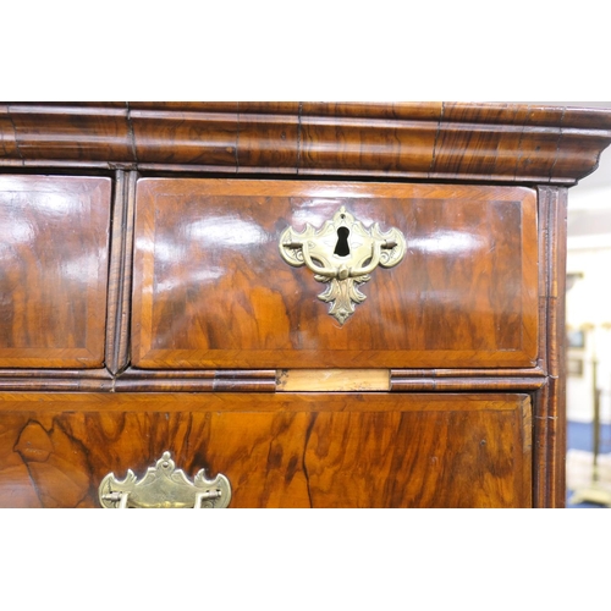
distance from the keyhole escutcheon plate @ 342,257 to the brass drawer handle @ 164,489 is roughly 22 cm
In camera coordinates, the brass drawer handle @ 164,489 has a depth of 37 cm.
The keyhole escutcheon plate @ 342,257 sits 39 cm from the camera.
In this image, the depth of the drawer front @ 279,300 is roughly 38 cm.
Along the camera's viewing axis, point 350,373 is 39 cm out.
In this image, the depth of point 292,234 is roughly 38 cm.
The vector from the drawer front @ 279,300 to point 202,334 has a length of 6 cm.
